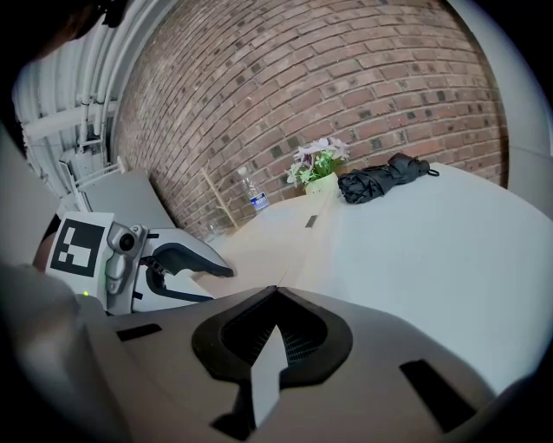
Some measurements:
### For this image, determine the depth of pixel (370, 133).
34.1cm.

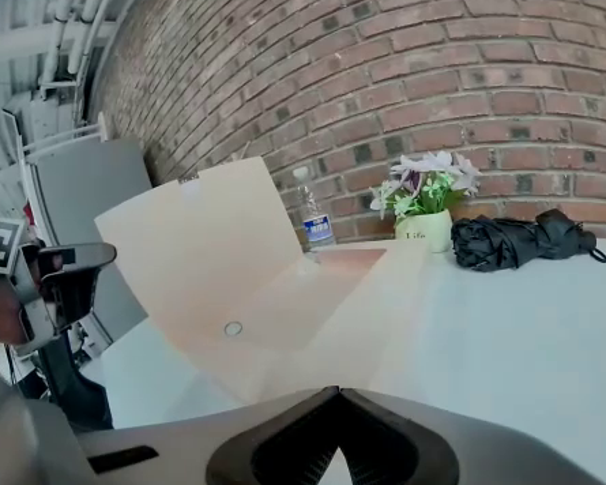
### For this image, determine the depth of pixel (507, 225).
22.2cm.

